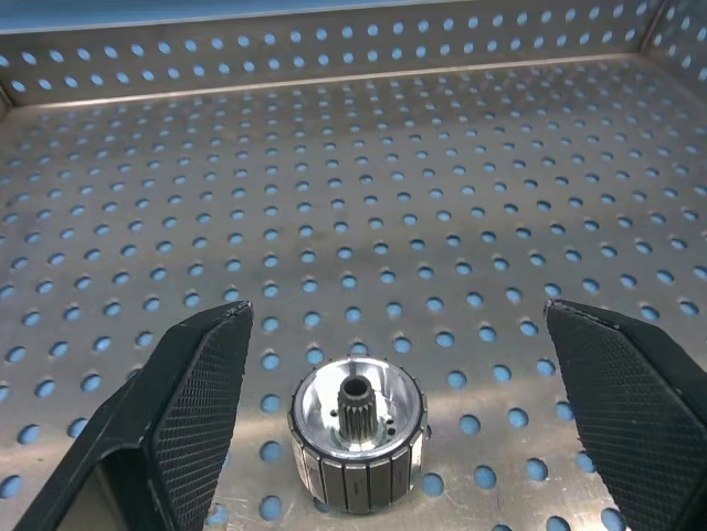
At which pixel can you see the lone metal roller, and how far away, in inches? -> <358, 438>, 6 inches
